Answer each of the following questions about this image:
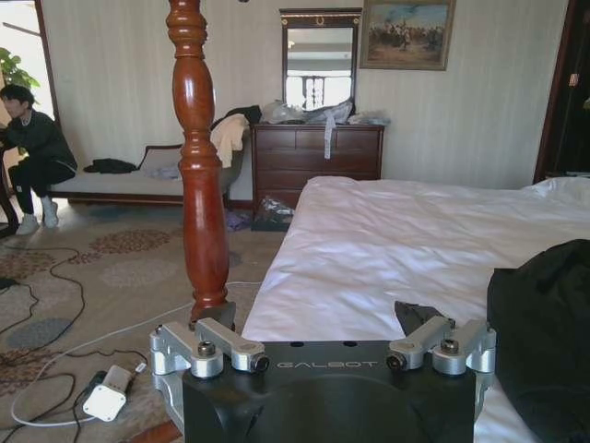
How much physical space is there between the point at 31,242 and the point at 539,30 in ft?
15.367

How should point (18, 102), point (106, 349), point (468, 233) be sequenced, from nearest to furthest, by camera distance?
point (468, 233)
point (106, 349)
point (18, 102)

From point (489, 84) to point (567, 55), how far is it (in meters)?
0.632

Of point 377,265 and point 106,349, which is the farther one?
point 106,349

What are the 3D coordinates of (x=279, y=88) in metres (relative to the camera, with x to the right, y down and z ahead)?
(-0.169, -1.365, 3.596)

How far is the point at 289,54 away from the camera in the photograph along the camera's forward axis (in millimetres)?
3457

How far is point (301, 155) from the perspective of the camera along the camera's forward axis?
3.272m

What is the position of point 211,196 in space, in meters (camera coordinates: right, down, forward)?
(-0.179, -0.062, 0.764)

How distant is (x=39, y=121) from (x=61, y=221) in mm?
892

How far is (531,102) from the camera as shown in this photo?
3.445 m

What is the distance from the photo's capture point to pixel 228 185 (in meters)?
3.451

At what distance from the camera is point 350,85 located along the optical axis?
3493 millimetres

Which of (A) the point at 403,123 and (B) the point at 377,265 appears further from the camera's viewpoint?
(A) the point at 403,123

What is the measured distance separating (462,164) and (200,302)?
3505 mm

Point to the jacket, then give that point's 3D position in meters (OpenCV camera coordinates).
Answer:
(544,333), at (0.274, 0.119, 0.399)

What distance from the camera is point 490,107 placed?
3.491 metres

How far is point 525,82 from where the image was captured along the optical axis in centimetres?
340.4

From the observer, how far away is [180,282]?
2.124 m
